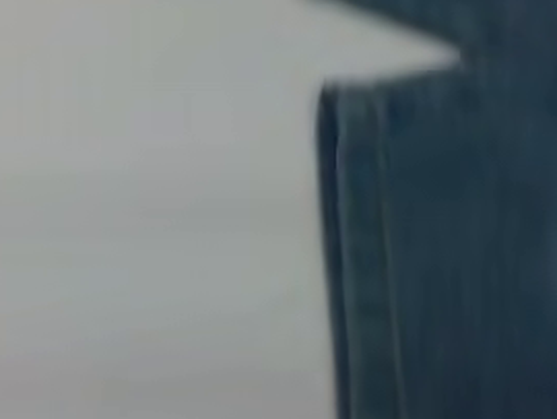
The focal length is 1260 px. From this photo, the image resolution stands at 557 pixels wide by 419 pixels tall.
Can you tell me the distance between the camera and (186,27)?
0.466m

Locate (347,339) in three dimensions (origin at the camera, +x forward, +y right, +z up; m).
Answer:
(0.425, 0.023, -0.044)

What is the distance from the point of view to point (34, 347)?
42.0 centimetres

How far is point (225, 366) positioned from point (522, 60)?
0.159 metres

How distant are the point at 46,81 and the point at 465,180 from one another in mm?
154

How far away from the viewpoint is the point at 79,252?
1.420 ft

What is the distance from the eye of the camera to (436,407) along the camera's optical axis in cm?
41.7

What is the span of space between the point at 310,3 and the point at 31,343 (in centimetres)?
16.2

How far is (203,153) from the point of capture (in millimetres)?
448

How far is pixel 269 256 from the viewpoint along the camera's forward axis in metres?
0.435

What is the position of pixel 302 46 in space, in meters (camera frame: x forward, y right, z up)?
(0.466, 0.009, 0.060)

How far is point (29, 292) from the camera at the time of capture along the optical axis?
427mm

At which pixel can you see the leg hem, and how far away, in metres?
(372,318), 0.428 metres

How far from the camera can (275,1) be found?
47.2 centimetres

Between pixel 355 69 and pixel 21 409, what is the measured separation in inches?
6.71
